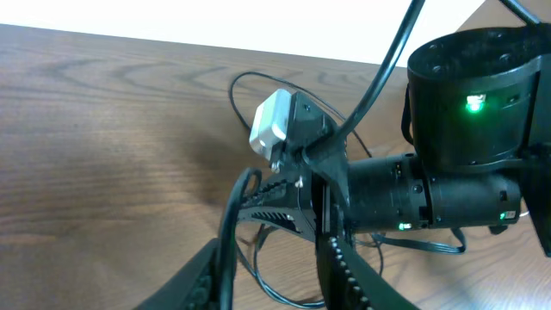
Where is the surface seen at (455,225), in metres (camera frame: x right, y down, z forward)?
(0.119, 0.047, 0.186)

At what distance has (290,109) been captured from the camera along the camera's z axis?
0.169 metres

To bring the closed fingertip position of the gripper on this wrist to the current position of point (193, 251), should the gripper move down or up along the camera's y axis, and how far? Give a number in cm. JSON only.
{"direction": "down", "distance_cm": 8.6}

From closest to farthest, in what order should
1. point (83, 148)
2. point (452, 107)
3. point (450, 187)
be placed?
1. point (452, 107)
2. point (450, 187)
3. point (83, 148)

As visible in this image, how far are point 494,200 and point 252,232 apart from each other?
294 mm

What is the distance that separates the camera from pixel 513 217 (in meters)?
0.173

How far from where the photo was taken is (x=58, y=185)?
0.325 metres

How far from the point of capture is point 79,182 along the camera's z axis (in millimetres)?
336

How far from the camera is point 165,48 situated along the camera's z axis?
0.535 metres

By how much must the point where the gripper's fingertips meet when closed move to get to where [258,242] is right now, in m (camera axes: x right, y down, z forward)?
(-0.026, 0.088, 0.295)

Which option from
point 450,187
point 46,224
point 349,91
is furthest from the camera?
point 349,91

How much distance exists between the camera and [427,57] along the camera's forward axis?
0.152 m

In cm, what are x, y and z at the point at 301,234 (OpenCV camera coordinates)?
(2.0, 6.7, 23.8)

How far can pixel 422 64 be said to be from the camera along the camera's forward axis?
0.150 m

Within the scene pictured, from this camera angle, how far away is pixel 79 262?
0.961 feet

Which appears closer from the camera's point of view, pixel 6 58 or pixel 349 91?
pixel 6 58

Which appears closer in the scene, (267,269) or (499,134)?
(499,134)

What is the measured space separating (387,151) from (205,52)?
466 millimetres

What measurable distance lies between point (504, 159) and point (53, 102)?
494mm

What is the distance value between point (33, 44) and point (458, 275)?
82.2cm

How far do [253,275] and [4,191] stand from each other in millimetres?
296

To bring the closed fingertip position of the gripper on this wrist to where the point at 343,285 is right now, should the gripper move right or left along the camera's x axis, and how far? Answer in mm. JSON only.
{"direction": "right", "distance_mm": 19}

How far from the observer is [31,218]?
297mm

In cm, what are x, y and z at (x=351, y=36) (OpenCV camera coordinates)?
(20.0, -32.0, 75.2)

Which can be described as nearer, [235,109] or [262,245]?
[262,245]

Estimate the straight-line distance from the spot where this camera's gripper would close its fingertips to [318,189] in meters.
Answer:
0.115

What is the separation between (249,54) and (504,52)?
566 millimetres
